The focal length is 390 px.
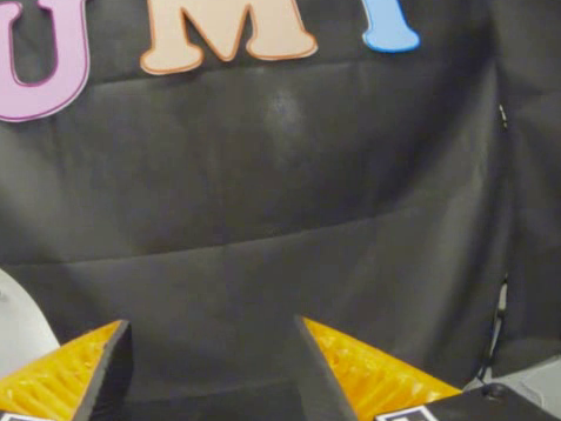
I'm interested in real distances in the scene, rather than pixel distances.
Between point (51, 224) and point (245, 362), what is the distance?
47.7 centimetres

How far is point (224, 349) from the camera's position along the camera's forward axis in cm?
69.7

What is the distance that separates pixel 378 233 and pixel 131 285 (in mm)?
484

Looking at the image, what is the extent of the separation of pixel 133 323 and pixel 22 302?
0.232 m

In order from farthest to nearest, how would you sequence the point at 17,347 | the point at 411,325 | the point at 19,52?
the point at 411,325 → the point at 19,52 → the point at 17,347

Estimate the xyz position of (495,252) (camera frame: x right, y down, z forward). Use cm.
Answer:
(53.6, 12.8, 84.4)

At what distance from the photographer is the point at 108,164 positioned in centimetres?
60.1

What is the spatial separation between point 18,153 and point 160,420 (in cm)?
68.3

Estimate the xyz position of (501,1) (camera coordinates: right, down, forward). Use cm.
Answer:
(61.8, -58.9, 74.2)

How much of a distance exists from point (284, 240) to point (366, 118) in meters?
0.307

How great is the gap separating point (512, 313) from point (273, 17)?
3.236ft

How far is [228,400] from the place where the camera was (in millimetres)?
713

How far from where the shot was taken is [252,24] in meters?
0.612

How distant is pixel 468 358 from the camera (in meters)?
0.859

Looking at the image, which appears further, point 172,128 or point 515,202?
point 515,202

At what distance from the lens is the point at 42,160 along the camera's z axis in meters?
0.569

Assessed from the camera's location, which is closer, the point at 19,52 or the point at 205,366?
the point at 19,52

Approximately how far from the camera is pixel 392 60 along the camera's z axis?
0.710 metres

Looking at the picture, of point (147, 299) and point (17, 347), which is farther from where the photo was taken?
point (147, 299)

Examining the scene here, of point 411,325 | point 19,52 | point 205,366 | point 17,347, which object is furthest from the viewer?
point 411,325

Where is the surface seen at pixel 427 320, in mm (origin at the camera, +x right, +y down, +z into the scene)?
(340, 288, 801)

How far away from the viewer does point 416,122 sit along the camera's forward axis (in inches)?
29.27

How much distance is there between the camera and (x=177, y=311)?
66.5 cm
